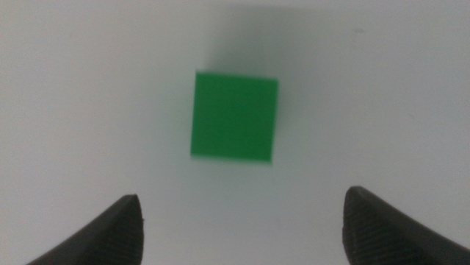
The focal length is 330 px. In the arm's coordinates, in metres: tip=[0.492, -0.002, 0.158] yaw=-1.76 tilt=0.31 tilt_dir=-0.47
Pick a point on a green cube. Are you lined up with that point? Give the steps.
Green cube: pixel (235, 117)
Where the gripper would land: (226, 161)
Gap right in the image ≈ 0.003 m
Gap up in the image ≈ 0.035 m
Image right, in the arm's axes = (cos(yaw), sin(yaw)) = (cos(-1.76), sin(-1.76)) = (-0.188, -0.982)
Image up, in the arm's axes = (-sin(yaw), cos(yaw)) = (0.982, -0.188)
Move = gap right × image right + gap up × image up = 0.003 × (-0.188, -0.982) + 0.035 × (0.982, -0.188) = (0.034, -0.010) m
Target = tip + move = (0.492, -0.002) + (0.034, -0.010) = (0.526, -0.012) m
Length of the move = √(0.034² + (-0.010)²) = 0.035 m
Lined up (within 0.02 m)? 0.035 ≥ 0.02, so no
